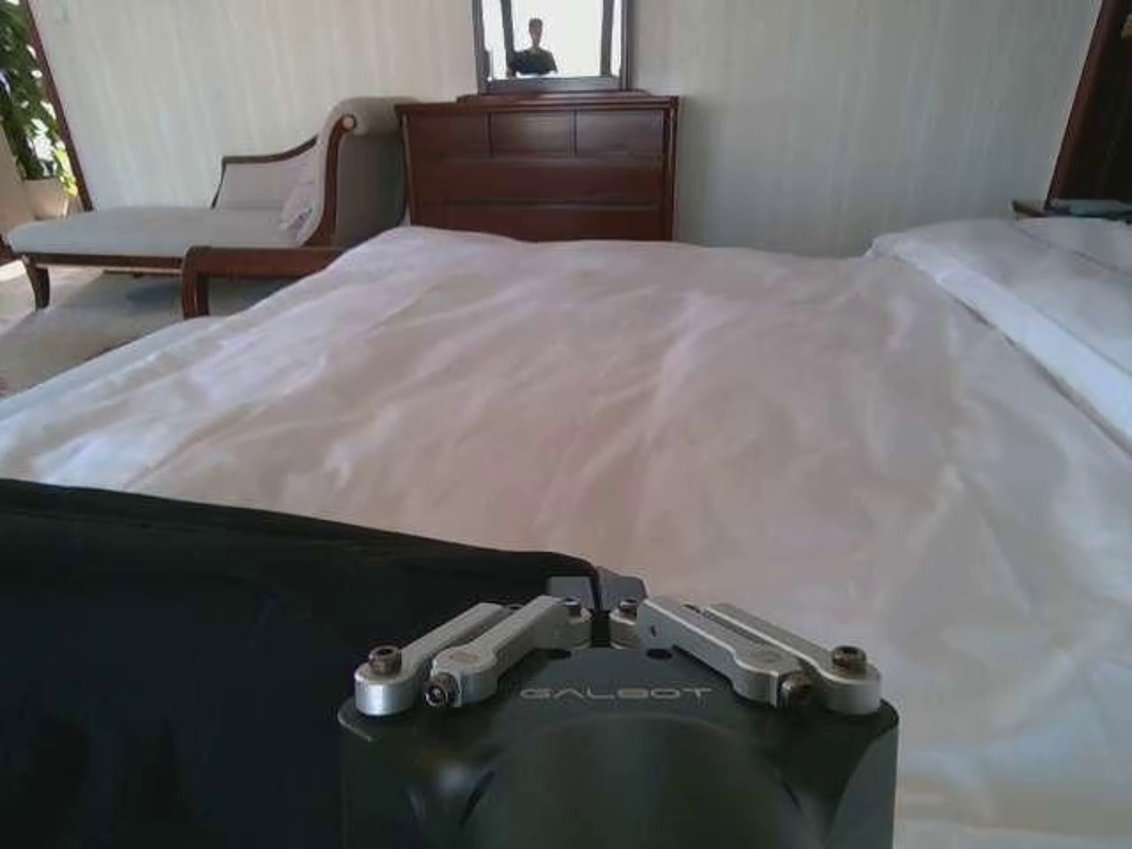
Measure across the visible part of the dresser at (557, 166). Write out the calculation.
Real size ≈ 109.4 cm
Endpoints: (407, 166), (674, 166)
Apparent size = 674 − 407 = 267 px
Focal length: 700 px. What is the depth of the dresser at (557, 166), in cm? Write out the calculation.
Distance from the camera = focal length × real size ÷ apparent size = 700 × 109.4 ÷ 267 = 286.8 cm
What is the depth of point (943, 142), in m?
2.867
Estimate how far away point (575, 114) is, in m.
2.671
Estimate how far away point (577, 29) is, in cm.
293.6
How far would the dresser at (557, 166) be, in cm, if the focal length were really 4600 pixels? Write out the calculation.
Distance from the camera = focal length × real size ÷ apparent size = 4600 × 109.4 ÷ 267 = 1884.8 cm
